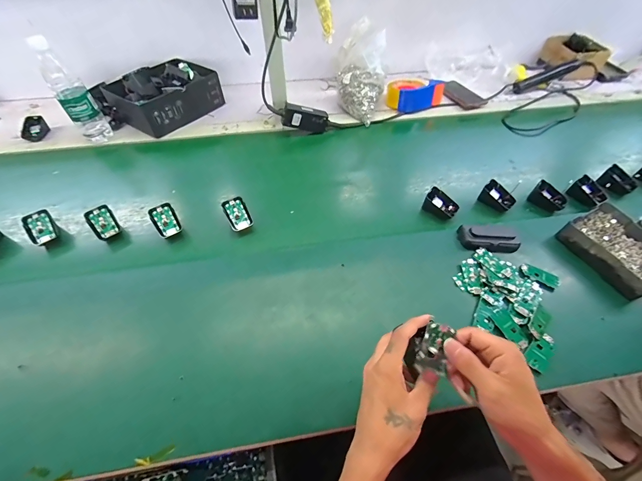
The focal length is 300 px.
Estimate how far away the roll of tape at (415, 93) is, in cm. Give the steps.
Endpoints: (385, 96), (443, 96)
Physical span ~ 16.5 cm
Span in pixels = 443 - 385 = 58 px
Distance = focal length * physical span / span in pixels = 300 * 16.5 / 58 = 85.3 cm
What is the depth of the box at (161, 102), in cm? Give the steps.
Endpoints: (119, 116), (217, 72)
Physical span ~ 29.4 cm
Span in pixels = sqrt((217 - 119)**2 + (116 - 72)**2) = 107 px
Distance = focal length * physical span / span in pixels = 300 * 29.4 / 107 = 82.4 cm
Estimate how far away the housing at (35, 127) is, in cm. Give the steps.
Endpoints: (21, 130), (50, 130)
Physical span ~ 7.6 cm
Span in pixels = 50 - 21 = 29 px
Distance = focal length * physical span / span in pixels = 300 * 7.6 / 29 = 78.6 cm
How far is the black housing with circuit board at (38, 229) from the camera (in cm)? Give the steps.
Endpoints: (32, 213), (47, 243)
Physical span ~ 6.5 cm
Span in pixels = sqrt((47 - 32)**2 + (243 - 213)**2) = 34 px
Distance = focal length * physical span / span in pixels = 300 * 6.5 / 34 = 57.4 cm
